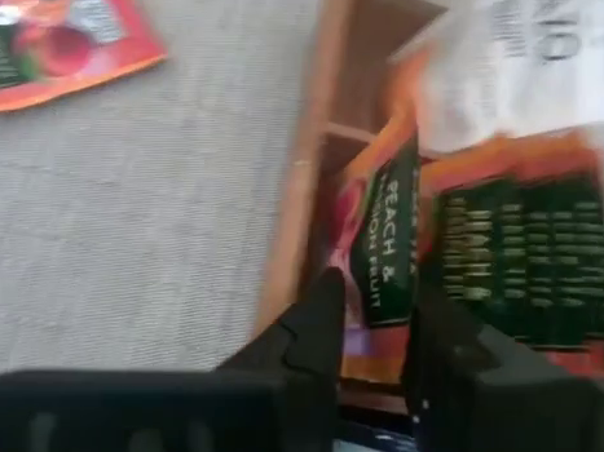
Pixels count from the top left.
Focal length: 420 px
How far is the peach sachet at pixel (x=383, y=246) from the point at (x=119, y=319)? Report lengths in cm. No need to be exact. 10 centimetres
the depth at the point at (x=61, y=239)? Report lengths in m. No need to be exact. 0.15 metres
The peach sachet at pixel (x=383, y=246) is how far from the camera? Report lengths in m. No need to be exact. 0.09 metres
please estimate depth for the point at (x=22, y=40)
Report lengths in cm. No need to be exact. 18 centimetres
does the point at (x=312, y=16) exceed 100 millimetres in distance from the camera yes
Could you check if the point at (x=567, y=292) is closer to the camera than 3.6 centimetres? no
